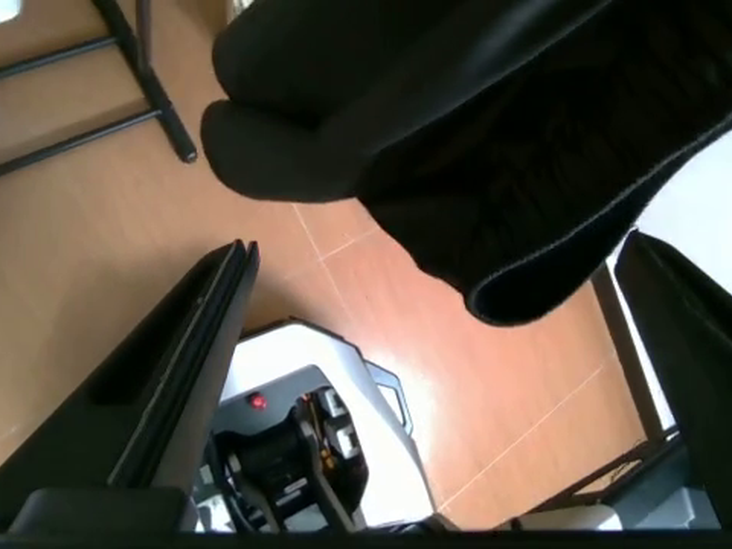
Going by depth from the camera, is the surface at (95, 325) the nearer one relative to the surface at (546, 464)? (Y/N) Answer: Y.
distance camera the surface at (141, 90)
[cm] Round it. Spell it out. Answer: One hundred twelve centimetres.
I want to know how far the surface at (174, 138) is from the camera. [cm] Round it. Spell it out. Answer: One hundred thirteen centimetres.
